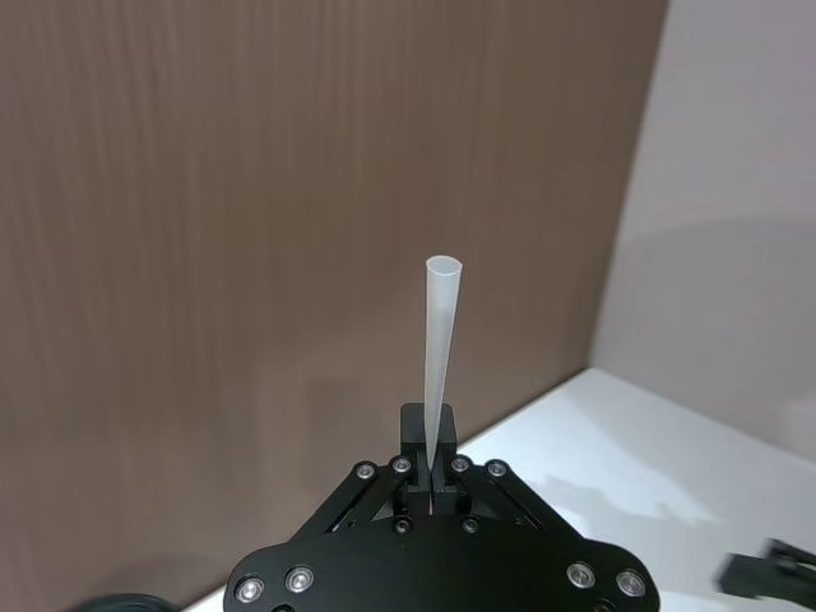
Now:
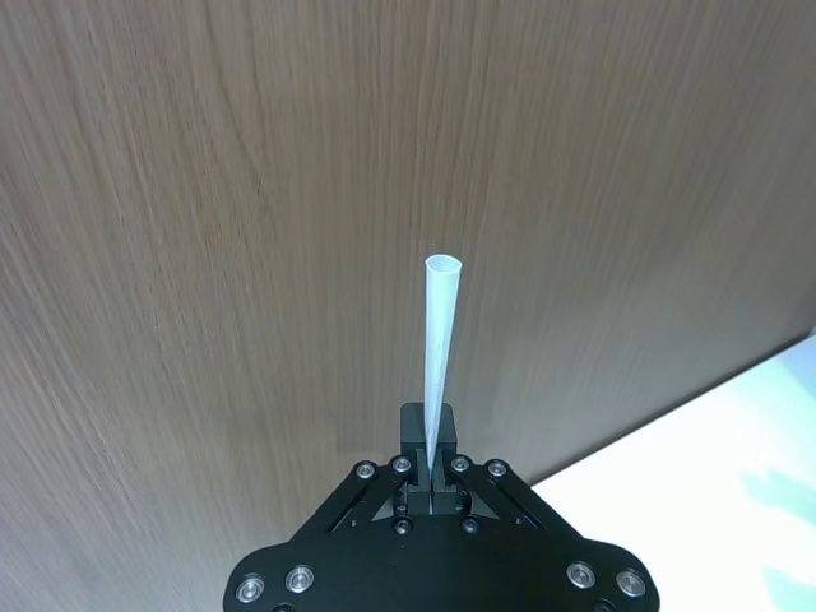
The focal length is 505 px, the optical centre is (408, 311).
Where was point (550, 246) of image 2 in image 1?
[263, 269]
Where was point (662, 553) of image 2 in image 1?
hidden
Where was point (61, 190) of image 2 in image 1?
out of view
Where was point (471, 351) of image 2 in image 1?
[205, 367]
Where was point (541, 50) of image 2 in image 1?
[201, 107]
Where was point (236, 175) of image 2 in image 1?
out of view
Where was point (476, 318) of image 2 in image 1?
[201, 333]
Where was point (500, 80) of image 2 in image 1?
[167, 128]
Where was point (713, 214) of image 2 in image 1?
[426, 249]
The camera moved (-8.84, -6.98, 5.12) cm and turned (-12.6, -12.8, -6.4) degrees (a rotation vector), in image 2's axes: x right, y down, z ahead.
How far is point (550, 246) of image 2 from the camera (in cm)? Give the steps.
Match in image 1: (263, 269)
Lens distortion: small
With the camera's turn undone = (263, 269) rotated by (12.6, 12.8, 6.4) degrees = (388, 147)
Parallax in x = 388 − 550 = -162 px
Pixels from centre = 388 − 408 = -20 px
Depth = (focal length × move right − pixels from centre × move ahead) ÷ parallax = (505 × (-8.84) − (-20) × 5.12) ÷ (-162) = (-4464.2 − (-102.4)) ÷ (-162) = -4361.8 ÷ (-162) = 26.9 cm
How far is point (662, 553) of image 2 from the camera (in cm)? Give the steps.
Match in image 1: hidden, so can't triangulate
Depth ≈ 38.7 cm
